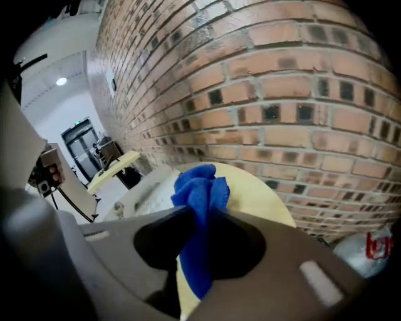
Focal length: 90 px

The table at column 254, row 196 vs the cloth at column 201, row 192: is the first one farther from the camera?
Yes.
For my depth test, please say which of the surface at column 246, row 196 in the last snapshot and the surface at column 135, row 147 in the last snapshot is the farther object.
The surface at column 135, row 147 in the last snapshot.
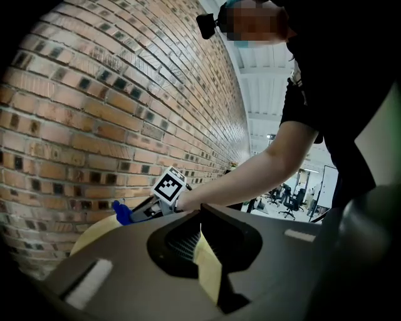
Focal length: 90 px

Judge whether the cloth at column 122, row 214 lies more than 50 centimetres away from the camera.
No.
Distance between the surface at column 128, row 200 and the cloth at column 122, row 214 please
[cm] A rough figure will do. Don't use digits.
Twenty-three centimetres.
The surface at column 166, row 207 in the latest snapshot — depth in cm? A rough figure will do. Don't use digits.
Twenty-one centimetres.
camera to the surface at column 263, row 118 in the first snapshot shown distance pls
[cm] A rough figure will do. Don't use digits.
Twenty centimetres.
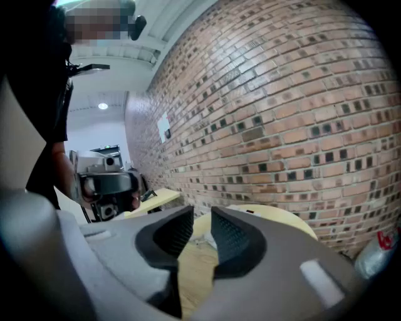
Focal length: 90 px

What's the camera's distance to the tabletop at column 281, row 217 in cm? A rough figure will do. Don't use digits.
Thirty-two centimetres.
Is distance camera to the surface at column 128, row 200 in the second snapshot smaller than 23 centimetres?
No.
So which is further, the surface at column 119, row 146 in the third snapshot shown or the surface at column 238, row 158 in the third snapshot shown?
The surface at column 119, row 146 in the third snapshot shown.
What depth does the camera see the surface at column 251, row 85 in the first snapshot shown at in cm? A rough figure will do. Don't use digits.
Seventeen centimetres.
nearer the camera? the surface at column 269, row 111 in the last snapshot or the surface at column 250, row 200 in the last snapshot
The surface at column 269, row 111 in the last snapshot.
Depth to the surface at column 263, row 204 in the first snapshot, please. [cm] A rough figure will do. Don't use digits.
Eighteen centimetres.
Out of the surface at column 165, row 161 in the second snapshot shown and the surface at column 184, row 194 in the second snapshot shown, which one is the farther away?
The surface at column 165, row 161 in the second snapshot shown.
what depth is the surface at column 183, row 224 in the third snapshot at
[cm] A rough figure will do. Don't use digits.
Eight centimetres.
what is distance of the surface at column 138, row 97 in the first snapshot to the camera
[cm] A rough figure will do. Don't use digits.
Forty-three centimetres.
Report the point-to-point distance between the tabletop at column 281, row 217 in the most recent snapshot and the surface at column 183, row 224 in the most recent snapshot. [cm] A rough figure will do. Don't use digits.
Forty-nine centimetres.
